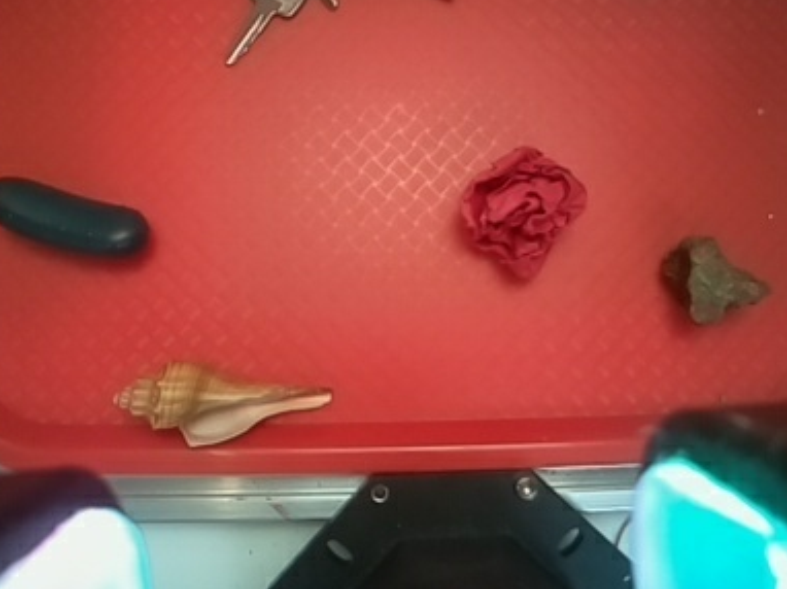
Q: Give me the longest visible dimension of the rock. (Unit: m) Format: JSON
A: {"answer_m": 0.036}
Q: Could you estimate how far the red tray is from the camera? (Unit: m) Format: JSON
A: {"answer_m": 0.278}
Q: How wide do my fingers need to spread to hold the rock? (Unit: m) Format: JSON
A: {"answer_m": 0.025}
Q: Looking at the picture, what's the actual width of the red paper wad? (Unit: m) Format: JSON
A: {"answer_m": 0.042}
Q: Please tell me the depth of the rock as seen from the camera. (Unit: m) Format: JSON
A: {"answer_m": 0.267}
